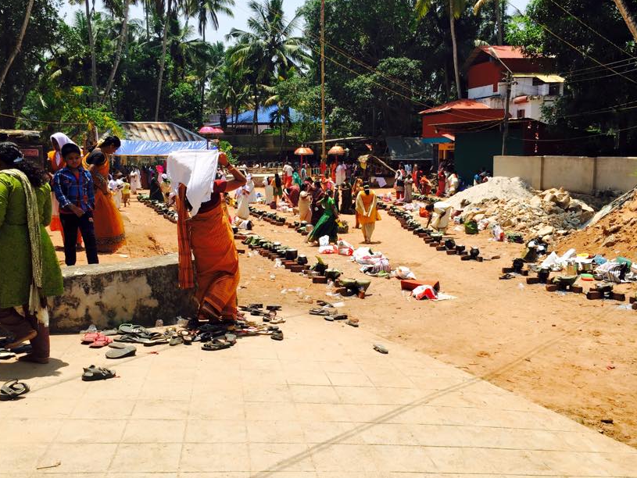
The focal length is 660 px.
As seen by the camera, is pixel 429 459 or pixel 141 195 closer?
pixel 429 459

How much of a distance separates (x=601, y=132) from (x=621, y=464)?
22027 mm

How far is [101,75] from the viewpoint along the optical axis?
45.5 m

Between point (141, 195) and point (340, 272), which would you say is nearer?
point (340, 272)

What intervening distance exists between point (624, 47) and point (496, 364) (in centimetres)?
1839

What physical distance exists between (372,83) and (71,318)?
34.8 metres

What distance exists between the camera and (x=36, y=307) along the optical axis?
482 centimetres

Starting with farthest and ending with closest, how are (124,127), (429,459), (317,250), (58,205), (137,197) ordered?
(124,127) → (137,197) → (317,250) → (58,205) → (429,459)

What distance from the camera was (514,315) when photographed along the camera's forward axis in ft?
31.6

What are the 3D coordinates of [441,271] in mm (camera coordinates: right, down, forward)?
(2423, 640, 12950)

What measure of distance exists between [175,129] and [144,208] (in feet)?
51.1

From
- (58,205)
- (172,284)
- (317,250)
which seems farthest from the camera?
(317,250)

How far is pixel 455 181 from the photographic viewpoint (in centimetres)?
2686

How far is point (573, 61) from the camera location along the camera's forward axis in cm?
2346

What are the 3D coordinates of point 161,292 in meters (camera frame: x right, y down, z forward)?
(-1.56, 0.53, 6.54)

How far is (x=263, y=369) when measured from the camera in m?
5.54

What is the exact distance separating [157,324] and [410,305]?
4.54m

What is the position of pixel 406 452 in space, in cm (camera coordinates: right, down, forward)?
(57, 138, 424)

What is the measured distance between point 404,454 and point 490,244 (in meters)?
13.1

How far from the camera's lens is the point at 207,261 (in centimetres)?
658

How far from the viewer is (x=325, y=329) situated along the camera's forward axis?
293 inches

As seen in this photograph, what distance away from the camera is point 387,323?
8.79 meters

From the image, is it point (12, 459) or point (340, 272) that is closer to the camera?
point (12, 459)
